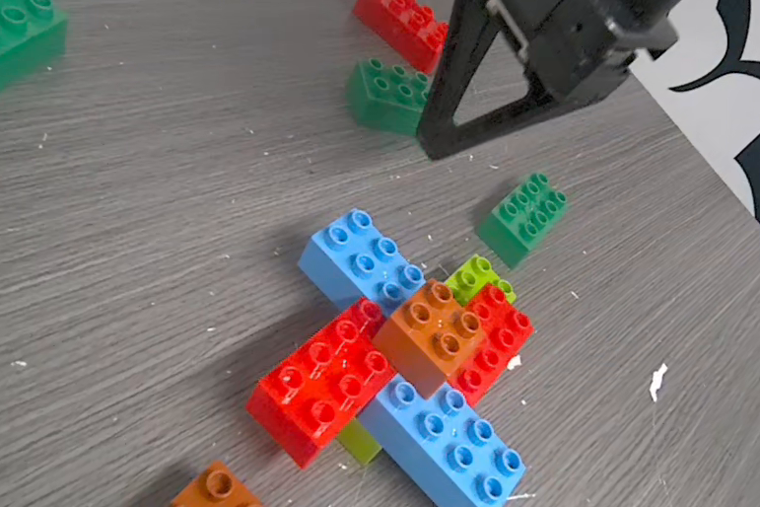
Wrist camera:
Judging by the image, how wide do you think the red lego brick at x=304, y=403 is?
1.2in
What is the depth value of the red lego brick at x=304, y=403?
9.6in
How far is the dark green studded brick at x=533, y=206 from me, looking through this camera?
16.1in
